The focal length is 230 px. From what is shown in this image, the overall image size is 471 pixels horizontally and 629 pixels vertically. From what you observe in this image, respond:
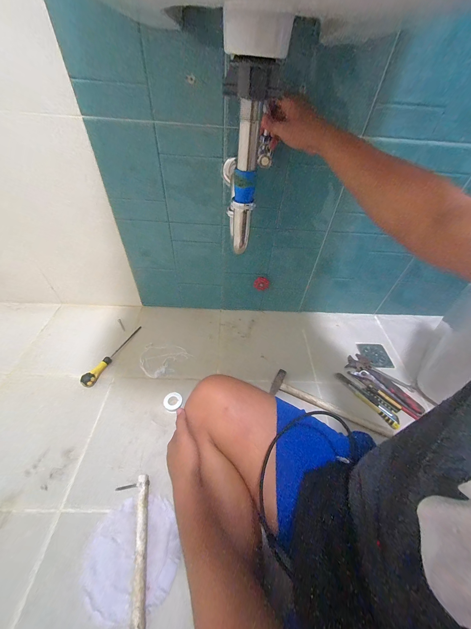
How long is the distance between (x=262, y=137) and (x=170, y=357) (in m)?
0.63

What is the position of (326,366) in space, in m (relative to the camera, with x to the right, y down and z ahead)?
(0.296, 0.168, 0.759)

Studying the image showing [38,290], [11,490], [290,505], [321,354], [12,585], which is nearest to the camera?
[290,505]

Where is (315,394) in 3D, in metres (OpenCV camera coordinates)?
(0.230, 0.231, 0.671)

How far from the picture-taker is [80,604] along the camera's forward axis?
0.42 m

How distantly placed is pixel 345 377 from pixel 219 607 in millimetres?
608

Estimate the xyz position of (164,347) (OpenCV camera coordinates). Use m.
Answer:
(-0.237, 0.109, 0.781)

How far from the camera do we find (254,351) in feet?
2.59

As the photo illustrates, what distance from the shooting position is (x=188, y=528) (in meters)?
0.33

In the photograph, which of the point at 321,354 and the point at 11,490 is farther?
the point at 321,354

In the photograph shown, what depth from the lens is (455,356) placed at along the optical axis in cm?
77.6

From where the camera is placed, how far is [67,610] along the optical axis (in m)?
0.39

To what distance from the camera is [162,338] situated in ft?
2.66

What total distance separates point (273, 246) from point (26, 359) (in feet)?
2.88

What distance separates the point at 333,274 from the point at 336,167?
1.454 ft

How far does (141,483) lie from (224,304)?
594mm

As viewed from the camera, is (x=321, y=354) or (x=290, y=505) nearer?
(x=290, y=505)

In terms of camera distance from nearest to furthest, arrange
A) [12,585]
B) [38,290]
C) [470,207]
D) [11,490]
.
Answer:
[470,207], [12,585], [11,490], [38,290]

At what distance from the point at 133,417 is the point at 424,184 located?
0.79m

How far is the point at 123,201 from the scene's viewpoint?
63.4cm

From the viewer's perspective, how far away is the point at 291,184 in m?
0.58

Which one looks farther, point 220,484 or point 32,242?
point 32,242

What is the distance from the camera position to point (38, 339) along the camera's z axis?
0.80m
